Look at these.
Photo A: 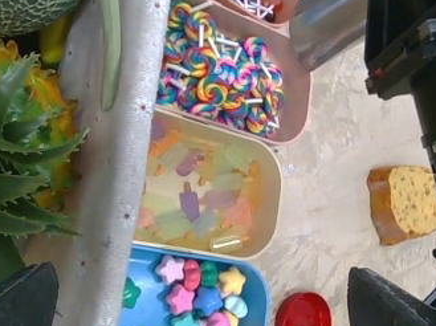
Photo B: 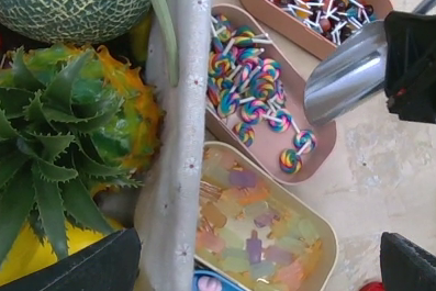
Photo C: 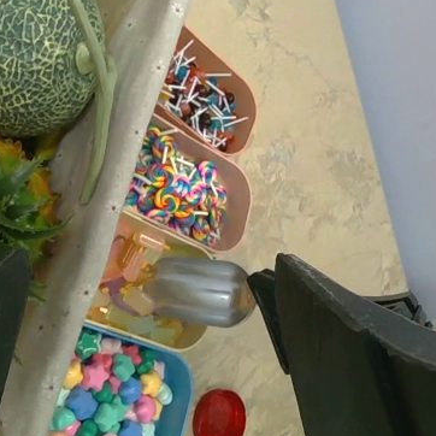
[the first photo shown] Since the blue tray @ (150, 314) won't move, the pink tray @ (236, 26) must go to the left in the image to meet it.
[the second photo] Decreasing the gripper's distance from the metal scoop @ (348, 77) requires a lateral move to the right.
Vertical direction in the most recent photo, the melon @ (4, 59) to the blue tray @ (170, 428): down.
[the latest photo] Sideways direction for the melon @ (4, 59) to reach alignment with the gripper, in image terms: right.
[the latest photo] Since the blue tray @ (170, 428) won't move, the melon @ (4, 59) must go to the right in the image to meet it.
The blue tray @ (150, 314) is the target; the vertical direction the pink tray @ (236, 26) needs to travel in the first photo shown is down.
